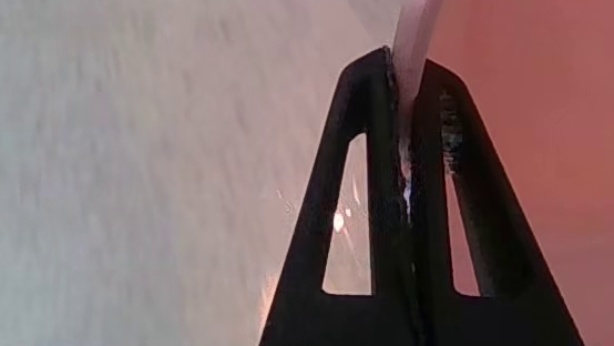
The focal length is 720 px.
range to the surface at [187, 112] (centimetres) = 20
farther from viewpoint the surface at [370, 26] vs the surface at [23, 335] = surface at [23, 335]
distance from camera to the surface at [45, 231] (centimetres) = 21
